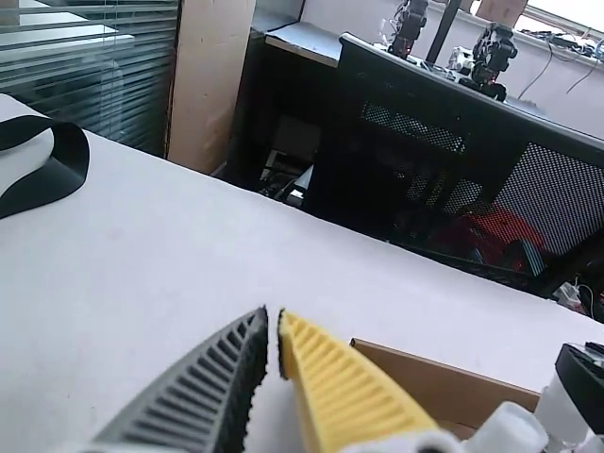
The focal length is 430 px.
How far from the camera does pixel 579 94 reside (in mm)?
2191

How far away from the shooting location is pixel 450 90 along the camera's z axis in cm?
67.7

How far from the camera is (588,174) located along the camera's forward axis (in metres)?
0.66
